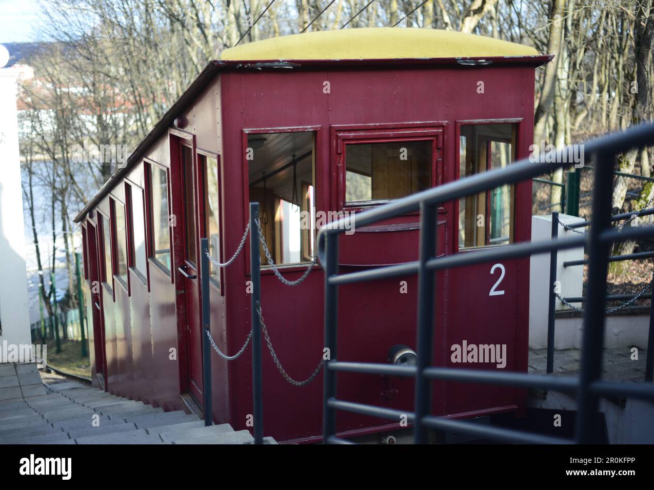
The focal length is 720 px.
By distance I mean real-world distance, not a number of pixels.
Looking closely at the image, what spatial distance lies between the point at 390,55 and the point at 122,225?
531cm

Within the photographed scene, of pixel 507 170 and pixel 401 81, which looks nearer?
pixel 507 170

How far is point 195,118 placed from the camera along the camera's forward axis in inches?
224

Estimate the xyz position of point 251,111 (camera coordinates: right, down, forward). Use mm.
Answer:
(-525, -927, 4985)

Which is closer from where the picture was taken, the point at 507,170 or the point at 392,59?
the point at 507,170

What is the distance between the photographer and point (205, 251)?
16.5ft

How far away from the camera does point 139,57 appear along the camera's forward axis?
2127cm

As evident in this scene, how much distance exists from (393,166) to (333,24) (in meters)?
16.4

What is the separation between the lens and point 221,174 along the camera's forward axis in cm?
502

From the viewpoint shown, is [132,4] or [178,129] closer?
[178,129]

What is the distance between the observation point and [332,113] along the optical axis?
203 inches

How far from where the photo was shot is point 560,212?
11022 millimetres

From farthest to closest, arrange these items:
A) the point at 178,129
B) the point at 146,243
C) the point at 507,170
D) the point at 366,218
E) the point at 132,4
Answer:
the point at 132,4 → the point at 146,243 → the point at 178,129 → the point at 366,218 → the point at 507,170

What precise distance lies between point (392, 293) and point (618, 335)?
3072 millimetres

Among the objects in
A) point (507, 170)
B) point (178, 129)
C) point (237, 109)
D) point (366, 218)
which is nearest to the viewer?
point (507, 170)

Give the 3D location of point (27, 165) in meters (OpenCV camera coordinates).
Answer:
(-13.15, -3.50, 31.44)

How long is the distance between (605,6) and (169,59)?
40.5 feet

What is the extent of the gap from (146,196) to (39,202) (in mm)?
44299

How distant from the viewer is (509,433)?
1822 mm

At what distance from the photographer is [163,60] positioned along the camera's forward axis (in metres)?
21.5

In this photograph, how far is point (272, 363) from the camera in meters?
5.32

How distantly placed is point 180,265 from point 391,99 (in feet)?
8.29

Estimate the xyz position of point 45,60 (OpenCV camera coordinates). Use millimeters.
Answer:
(-10581, -6941, 26957)
